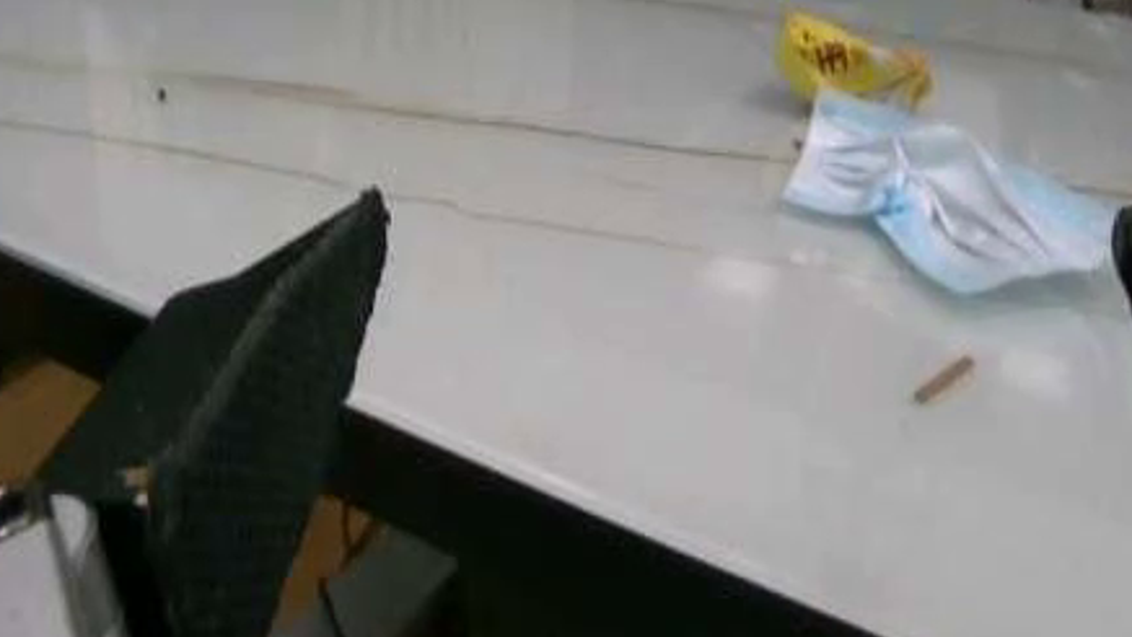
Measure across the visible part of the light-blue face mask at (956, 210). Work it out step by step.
Actual size ≈ 13.7 cm
Edges: (808, 137), (1077, 271)
Size in pixels = √((1077 - 808)² + (271 - 137)²) = 301 px
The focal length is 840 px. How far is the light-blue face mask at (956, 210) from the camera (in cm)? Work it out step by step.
Depth = focal length · actual size / size in pixels = 840 · 13.7 / 301 = 38.2 cm
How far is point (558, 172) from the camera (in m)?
0.394
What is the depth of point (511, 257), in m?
0.322
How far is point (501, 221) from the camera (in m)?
0.346
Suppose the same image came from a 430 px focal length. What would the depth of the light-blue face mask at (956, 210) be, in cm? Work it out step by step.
Depth = focal length · actual size / size in pixels = 430 · 13.7 / 301 = 19.6 cm
